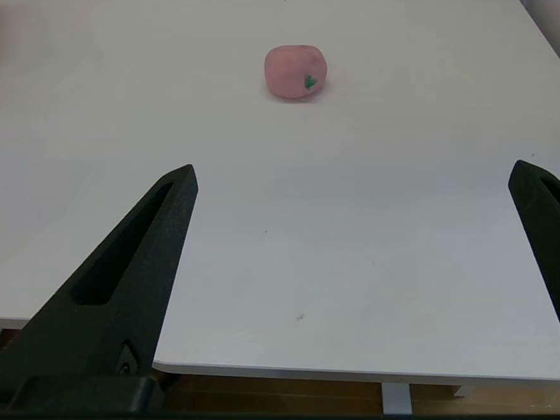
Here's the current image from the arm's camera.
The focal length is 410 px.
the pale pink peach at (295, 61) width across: 2.4 inches
